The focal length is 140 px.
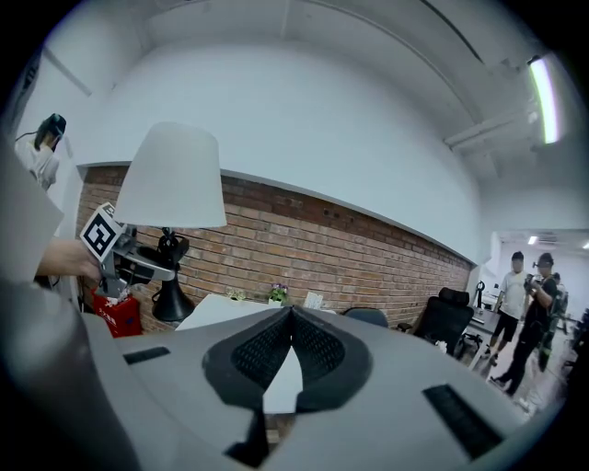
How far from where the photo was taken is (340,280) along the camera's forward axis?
87.3 cm

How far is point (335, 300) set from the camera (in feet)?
2.851

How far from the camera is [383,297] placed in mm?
952

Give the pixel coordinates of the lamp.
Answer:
[173,179]

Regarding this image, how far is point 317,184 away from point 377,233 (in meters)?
0.591

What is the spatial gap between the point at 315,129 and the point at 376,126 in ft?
1.680

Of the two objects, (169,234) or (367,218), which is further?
(367,218)

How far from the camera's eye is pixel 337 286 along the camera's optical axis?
0.869m

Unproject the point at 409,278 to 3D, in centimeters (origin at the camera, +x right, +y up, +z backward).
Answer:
(101.9, -37.5, -100.9)

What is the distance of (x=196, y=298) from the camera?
0.704 metres

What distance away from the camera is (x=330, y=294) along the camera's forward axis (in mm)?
862

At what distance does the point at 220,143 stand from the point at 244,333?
82.7cm

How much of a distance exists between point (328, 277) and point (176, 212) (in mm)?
849

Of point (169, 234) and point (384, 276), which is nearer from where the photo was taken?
point (169, 234)

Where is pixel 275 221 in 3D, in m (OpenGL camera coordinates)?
(-0.110, 0.086, -0.788)

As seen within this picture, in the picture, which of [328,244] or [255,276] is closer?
[255,276]

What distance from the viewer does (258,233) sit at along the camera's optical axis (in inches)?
30.35

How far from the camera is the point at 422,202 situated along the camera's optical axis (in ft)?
2.799
